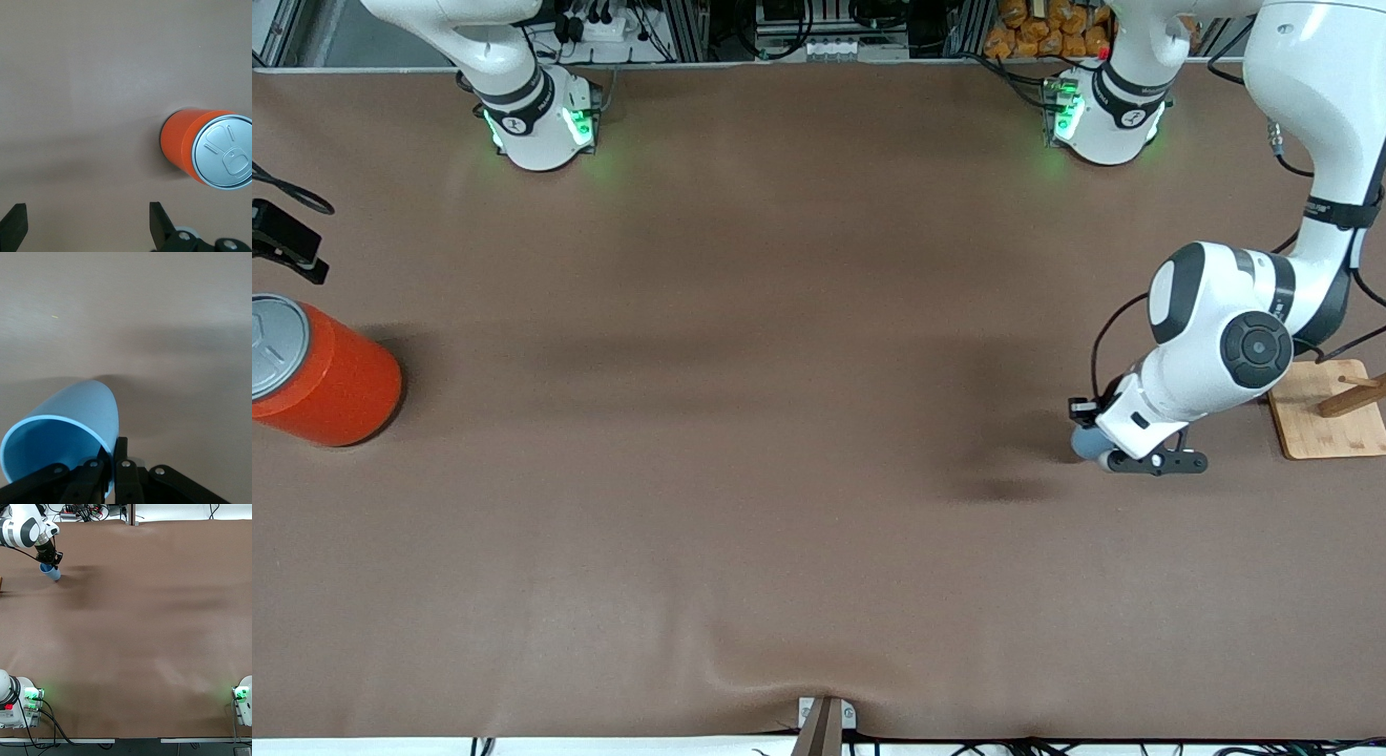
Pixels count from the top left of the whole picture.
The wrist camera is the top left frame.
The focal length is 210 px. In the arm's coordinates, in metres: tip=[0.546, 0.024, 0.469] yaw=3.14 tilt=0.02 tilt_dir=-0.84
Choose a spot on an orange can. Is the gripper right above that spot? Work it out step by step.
Orange can: at (197, 150)
Going straight down, the gripper lands at: (99, 133)
Error right in the picture ≈ 0.212 m
Error up in the picture ≈ -0.017 m
Picture right, in the arm's axes = (cos(yaw), sin(yaw)) = (cos(3.14), sin(3.14)) = (-1.000, 0.002)
Picture up, in the arm's axes = (-sin(yaw), cos(yaw)) = (-0.002, -1.000)
Move = error right × picture right + error up × picture up = 0.212 × (-1.000, 0.002) + (-0.017) × (-0.002, -1.000) = (-0.212, 0.017) m
New position = tip + move = (0.546, 0.024) + (-0.212, 0.017) = (0.334, 0.041) m
Distance to move = √((-0.212)² + 0.017²) = 0.213 m
Lined up (within 0.02 m)? 0.213 ≥ 0.02, so no
